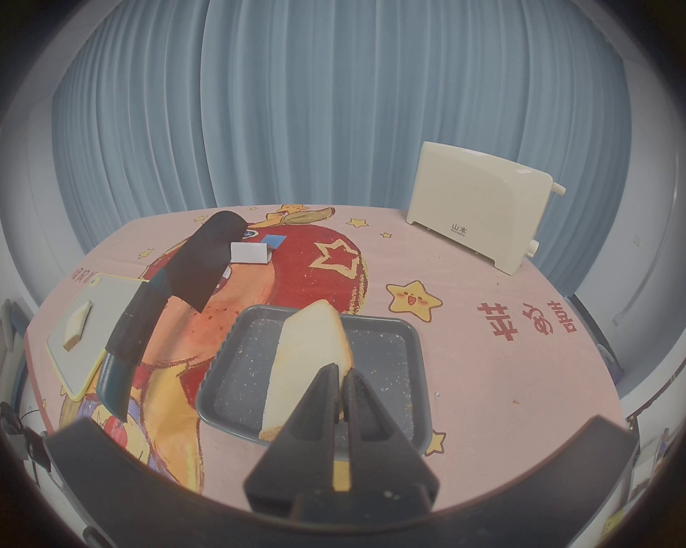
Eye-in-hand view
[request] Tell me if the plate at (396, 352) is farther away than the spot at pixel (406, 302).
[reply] nope
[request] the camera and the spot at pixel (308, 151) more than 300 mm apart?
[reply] yep
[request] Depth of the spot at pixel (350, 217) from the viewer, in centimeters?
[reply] 36.6 cm
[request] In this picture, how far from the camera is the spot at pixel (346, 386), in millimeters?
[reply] 73 mm
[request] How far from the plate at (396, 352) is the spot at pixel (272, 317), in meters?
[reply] 0.113 m
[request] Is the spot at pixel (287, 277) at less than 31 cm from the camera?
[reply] yep
